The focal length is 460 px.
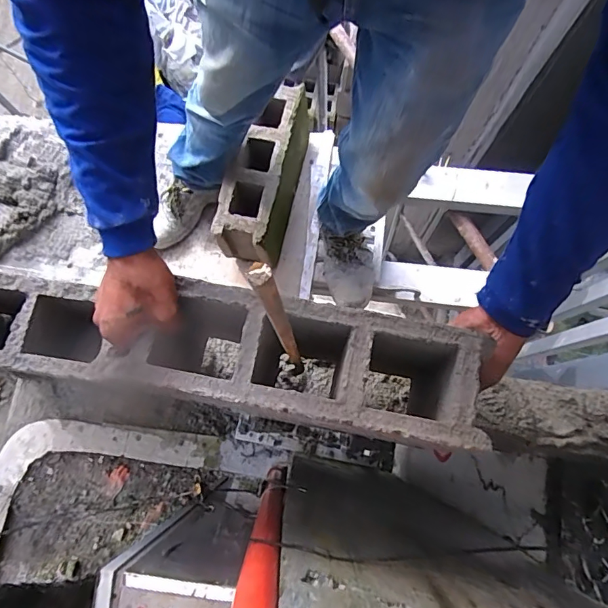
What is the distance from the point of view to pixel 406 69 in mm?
524

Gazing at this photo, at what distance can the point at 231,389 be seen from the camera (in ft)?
1.480

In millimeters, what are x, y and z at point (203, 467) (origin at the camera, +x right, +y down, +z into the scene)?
(-592, 970, 2667)

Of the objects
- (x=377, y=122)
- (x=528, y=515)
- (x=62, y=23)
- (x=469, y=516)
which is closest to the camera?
(x=62, y=23)

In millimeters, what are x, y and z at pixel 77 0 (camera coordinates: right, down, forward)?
(-153, -205, 314)

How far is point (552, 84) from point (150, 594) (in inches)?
67.43

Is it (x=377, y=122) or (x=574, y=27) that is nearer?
(x=377, y=122)

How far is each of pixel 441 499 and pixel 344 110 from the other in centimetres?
200.1

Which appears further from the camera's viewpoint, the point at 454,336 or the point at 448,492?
the point at 448,492

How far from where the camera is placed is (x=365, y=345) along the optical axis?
45.8 centimetres

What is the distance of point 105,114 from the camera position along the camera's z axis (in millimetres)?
369

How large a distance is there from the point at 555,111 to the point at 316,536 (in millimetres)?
1496

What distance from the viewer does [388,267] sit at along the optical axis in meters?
1.157

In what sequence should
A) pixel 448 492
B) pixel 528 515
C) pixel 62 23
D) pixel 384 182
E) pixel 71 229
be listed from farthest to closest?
pixel 448 492 > pixel 71 229 > pixel 528 515 > pixel 384 182 > pixel 62 23

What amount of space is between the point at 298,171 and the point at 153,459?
2.174 meters

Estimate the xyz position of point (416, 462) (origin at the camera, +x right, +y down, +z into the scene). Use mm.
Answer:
(541, 767, 2181)

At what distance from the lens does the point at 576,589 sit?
2.815 ft

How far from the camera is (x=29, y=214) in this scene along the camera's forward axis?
46.91 inches

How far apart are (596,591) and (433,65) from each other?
0.917 meters

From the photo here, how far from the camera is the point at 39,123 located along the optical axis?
1.298 metres

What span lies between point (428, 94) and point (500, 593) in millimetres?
789

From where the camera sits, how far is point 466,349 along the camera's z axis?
45.5 cm

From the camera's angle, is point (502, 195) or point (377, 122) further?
point (502, 195)
